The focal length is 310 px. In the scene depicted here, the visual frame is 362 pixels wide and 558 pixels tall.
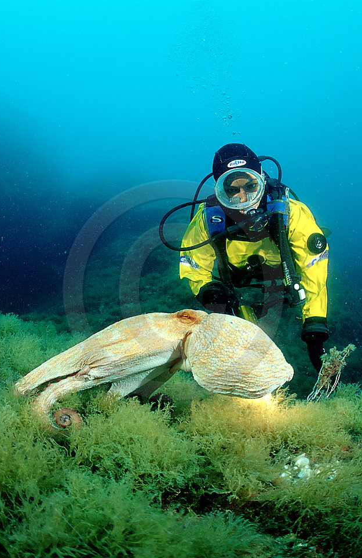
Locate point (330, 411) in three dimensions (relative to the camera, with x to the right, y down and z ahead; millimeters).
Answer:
(1509, 1336, 3131)

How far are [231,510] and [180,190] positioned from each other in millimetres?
7007

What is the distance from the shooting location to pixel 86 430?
2.30 m

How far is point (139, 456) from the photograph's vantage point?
2.17 metres

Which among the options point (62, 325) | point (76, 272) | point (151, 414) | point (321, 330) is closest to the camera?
point (151, 414)

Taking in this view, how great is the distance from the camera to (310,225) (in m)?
4.61

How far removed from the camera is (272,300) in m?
5.47

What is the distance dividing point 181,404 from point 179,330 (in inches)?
41.1

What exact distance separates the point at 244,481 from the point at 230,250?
3.59 metres

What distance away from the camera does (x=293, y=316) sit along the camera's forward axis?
33.0ft

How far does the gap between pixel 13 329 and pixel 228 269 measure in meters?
4.41

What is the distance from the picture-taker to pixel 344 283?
14862mm

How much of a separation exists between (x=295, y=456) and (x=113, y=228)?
26640 millimetres

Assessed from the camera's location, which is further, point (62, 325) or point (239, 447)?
point (62, 325)

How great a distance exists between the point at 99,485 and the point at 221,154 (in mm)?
4329

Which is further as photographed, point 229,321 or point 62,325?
point 62,325

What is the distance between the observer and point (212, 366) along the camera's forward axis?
2.44 metres

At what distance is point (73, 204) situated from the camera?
4302 cm

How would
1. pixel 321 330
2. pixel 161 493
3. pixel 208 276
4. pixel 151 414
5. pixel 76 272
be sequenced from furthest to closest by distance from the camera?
1. pixel 76 272
2. pixel 208 276
3. pixel 321 330
4. pixel 151 414
5. pixel 161 493

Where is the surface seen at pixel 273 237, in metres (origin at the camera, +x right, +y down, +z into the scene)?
(1.39, -0.63, 4.66)

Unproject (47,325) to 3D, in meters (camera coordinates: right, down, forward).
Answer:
(-4.14, 1.42, 9.44)

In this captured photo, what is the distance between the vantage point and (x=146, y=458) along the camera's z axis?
7.11 feet
